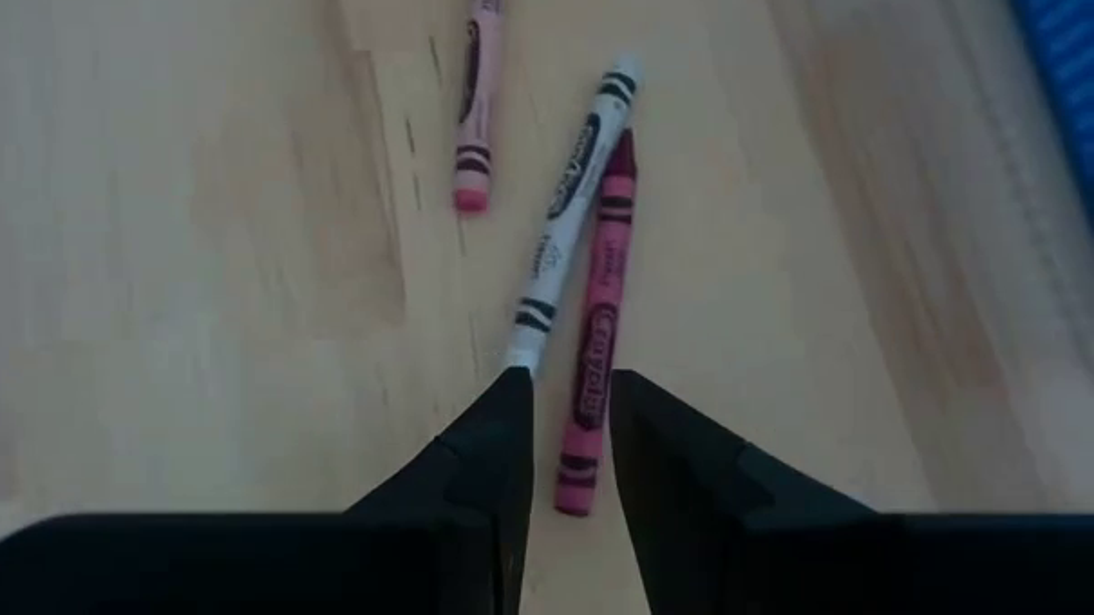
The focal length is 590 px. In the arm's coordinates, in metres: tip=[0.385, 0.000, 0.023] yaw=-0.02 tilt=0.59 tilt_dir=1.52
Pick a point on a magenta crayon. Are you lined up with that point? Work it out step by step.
Magenta crayon: at (597, 355)
Going straight down, the gripper lands at: (564, 400)
Error right in the picture ~ 0.008 m
Error up in the picture ~ 0.010 m
Picture right, in the arm's axes = (cos(yaw), sin(yaw)) = (cos(-0.02), sin(-0.02)) = (1.000, -0.020)
Picture up, in the arm's axes = (-sin(yaw), cos(yaw)) = (0.020, 1.000)
Move = error right * picture right + error up * picture up = 0.008 * (1.000, -0.020) + 0.010 * (0.020, 1.000) = (0.008, 0.010) m
New position = tip + move = (0.385, 0.000) + (0.008, 0.010) = (0.393, 0.010) m
Distance to move = sqrt(0.008**2 + 0.010**2) = 0.013 m
Lined up (within 0.02 m)? 0.013 < 0.02, so yes
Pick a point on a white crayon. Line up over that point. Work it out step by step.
White crayon: at (568, 208)
Going straight down, the gripper lands at: (564, 400)
Error right in the picture ~ 0.001 m
Error up in the picture ~ 0.045 m
Picture right, in the arm's axes = (cos(yaw), sin(yaw)) = (cos(-0.02), sin(-0.02)) = (1.000, -0.020)
Picture up, in the arm's axes = (-sin(yaw), cos(yaw)) = (0.020, 1.000)
Move = error right * picture right + error up * picture up = 0.001 * (1.000, -0.020) + 0.045 * (0.020, 1.000) = (0.002, 0.045) m
New position = tip + move = (0.385, 0.000) + (0.002, 0.045) = (0.387, 0.045) m
Distance to move = sqrt(0.002**2 + 0.045**2) = 0.045 m
Lined up before moving (within 0.02 m)? 0.045 >= 0.02, so no
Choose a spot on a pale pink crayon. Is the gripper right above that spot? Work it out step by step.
Pale pink crayon: at (472, 98)
Going straight down, the gripper lands at: (564, 400)
Error right in the picture ~ -0.022 m
Error up in the picture ~ 0.073 m
Picture right, in the arm's axes = (cos(yaw), sin(yaw)) = (cos(-0.02), sin(-0.02)) = (1.000, -0.020)
Picture up, in the arm's axes = (-sin(yaw), cos(yaw)) = (0.020, 1.000)
Move = error right * picture right + error up * picture up = -0.022 * (1.000, -0.020) + 0.073 * (0.020, 1.000) = (-0.021, 0.073) m
New position = tip + move = (0.385, 0.000) + (-0.021, 0.073) = (0.364, 0.073) m
Distance to move = sqrt((-0.021)**2 + 0.073**2) = 0.076 m
Lined up (within 0.02 m)? 0.076 >= 0.02, so no
